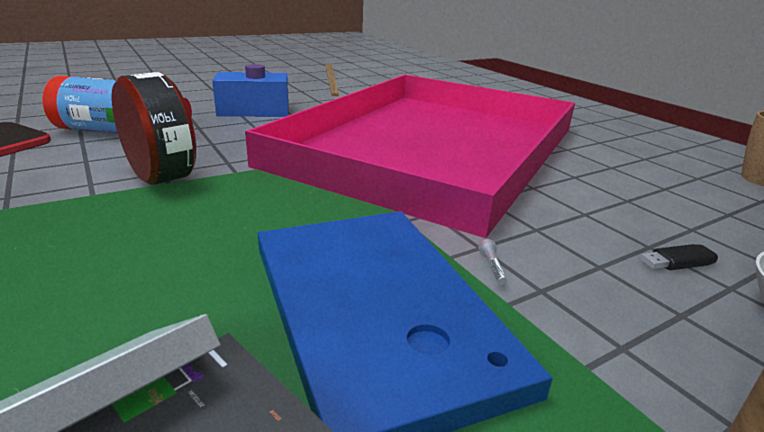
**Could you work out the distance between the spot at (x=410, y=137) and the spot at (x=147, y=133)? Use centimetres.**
26.5 centimetres

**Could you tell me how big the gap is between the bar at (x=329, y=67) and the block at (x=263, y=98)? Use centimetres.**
7.7 centimetres

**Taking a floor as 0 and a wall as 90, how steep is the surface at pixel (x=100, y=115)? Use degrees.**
87°

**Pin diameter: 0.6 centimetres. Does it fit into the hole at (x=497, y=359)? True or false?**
True

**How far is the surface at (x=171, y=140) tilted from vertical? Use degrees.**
3°

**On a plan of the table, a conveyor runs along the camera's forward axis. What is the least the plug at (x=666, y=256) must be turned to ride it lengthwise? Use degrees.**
74°

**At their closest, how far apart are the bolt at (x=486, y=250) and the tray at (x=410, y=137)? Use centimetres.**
1.9 centimetres

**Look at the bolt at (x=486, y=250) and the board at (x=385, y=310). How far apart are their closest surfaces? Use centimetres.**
2.6 centimetres

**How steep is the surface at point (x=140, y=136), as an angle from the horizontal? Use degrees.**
90°

